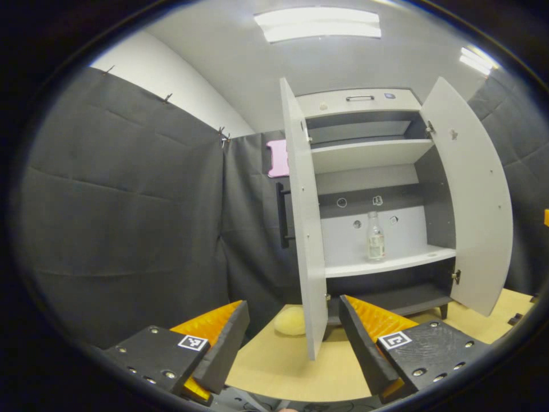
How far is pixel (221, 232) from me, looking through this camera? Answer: 118.8 centimeters
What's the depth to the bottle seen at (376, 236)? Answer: 57.2 centimeters
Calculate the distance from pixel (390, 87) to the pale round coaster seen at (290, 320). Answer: 124.6 centimeters
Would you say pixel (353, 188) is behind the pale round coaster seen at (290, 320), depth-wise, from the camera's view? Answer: yes
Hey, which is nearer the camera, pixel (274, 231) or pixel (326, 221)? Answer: pixel (326, 221)
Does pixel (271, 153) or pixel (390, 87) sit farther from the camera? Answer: pixel (271, 153)
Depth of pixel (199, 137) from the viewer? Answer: 118.0 centimeters
